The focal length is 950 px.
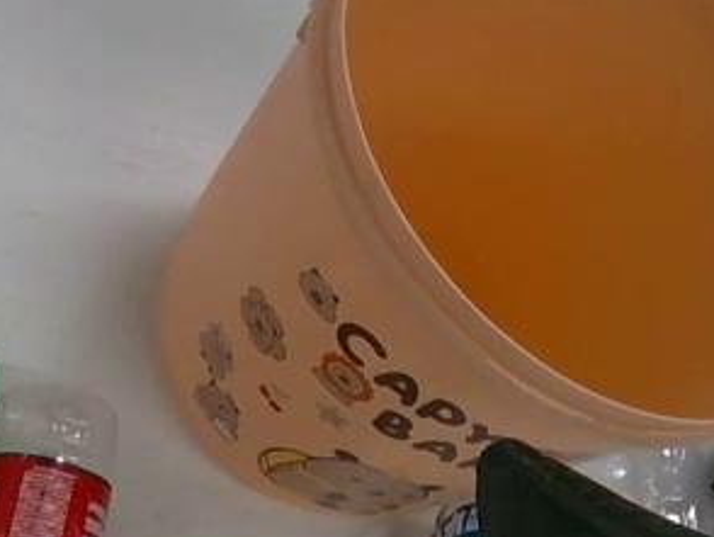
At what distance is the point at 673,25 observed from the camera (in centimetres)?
45.3

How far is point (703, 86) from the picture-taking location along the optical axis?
45.7cm

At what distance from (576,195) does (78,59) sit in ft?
0.966

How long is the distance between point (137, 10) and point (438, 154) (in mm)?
216

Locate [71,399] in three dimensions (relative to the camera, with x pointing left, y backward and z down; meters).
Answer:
(0.132, -0.424, 0.060)

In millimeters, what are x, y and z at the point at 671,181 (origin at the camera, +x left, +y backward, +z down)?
(-145, -474, -40)

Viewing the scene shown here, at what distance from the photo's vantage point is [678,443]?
1.090 ft

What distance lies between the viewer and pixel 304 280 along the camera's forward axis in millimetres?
354

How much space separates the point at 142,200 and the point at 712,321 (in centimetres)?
30.3

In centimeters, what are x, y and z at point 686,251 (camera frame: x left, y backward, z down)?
(-15.0, -46.4, -0.6)

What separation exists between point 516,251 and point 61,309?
250 millimetres

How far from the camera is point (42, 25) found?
1.834 ft

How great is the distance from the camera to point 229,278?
15.92 inches

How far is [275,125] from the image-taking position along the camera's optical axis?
36.6 cm

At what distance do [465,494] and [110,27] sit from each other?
35.3 centimetres

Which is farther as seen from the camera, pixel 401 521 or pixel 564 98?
pixel 401 521

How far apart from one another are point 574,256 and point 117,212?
9.76 inches

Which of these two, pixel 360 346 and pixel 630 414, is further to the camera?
pixel 360 346

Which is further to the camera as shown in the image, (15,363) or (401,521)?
(401,521)

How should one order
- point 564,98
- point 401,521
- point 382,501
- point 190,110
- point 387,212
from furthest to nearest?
point 190,110 → point 401,521 → point 564,98 → point 382,501 → point 387,212

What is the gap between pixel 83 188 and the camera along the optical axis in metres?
0.526

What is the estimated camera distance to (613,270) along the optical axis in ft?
1.616

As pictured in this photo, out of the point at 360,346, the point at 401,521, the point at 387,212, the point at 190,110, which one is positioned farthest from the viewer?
the point at 190,110
